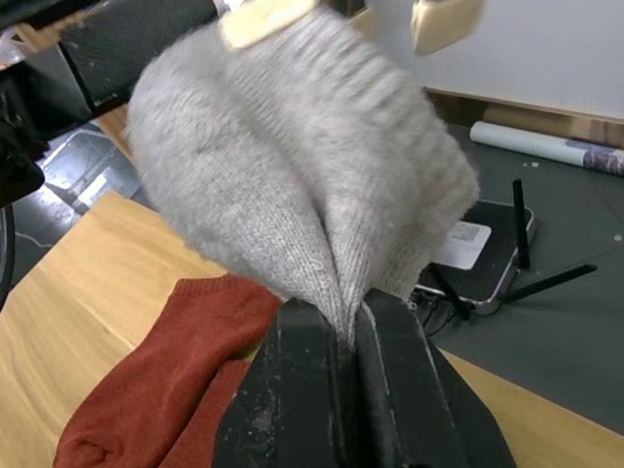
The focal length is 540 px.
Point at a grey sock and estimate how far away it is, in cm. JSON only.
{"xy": [302, 154], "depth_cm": 10.4}
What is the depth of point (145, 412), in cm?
32.9
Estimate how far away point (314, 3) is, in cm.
11.9
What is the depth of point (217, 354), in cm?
32.3
